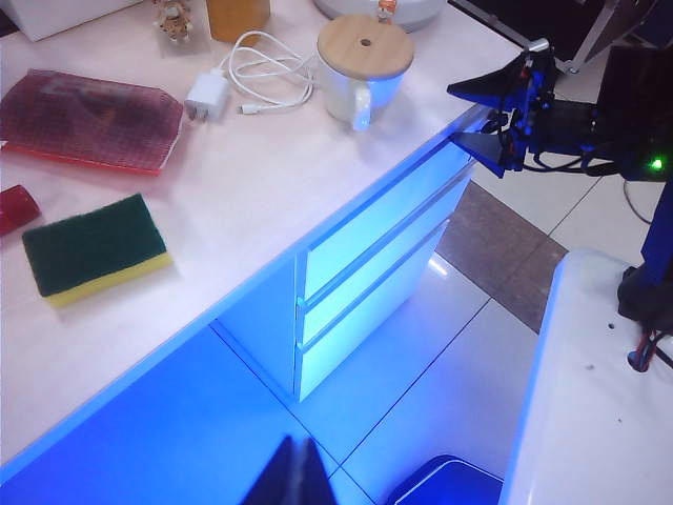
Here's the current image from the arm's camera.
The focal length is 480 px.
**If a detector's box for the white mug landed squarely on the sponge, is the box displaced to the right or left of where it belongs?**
left

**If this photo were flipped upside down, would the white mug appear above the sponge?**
no

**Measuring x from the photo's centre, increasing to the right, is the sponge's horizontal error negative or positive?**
negative

